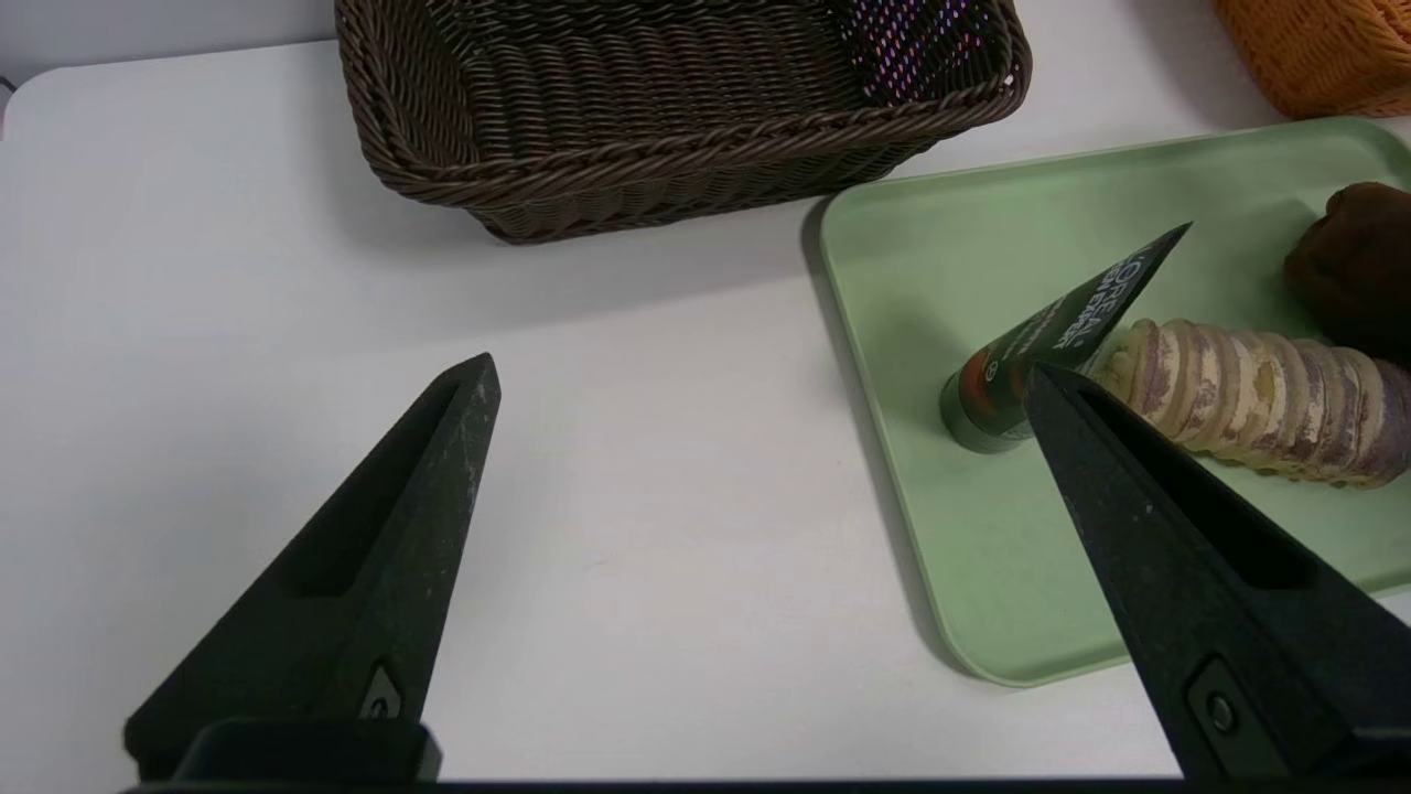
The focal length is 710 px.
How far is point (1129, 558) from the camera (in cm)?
9.5
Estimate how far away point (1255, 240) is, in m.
0.411
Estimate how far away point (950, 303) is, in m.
0.385
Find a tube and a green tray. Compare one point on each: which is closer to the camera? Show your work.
Tube: at (1057, 342), depth ≈ 26.9 cm
Green tray: at (993, 597), depth ≈ 33.1 cm
Depths: 26.9 < 33.1
Answer: tube
